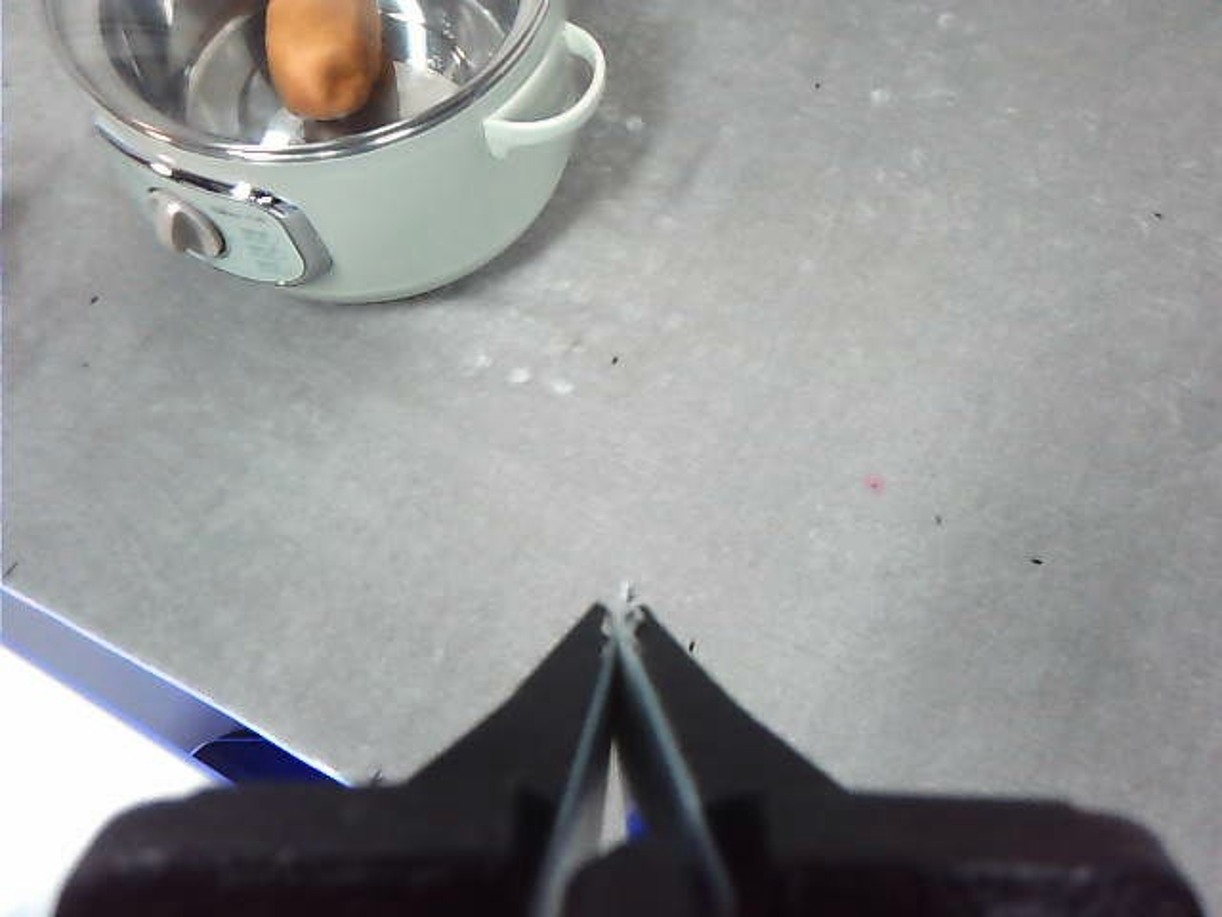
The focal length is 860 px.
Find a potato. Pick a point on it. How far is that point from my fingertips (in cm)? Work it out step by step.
Where the fingertips would meet: pixel (625, 621), depth ≈ 13.4 cm
Potato: pixel (325, 42), depth ≈ 42.7 cm
Ahead = object depth − fingertip depth = 42.7 − 13.4 = 29.3 cm
Right of the fingertips ≈ -14.8 cm
Down from the fingertips ≈ -23.0 cm
Total distance = √(ahead² + right² + down²) = √(29.3² + (-14.8)² + (-23.0)²) = 40.1 cm
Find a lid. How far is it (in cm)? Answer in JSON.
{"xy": [176, 67], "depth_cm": 44.0}
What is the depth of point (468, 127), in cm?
39.5
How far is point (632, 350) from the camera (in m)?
0.493
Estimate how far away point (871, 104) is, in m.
0.558
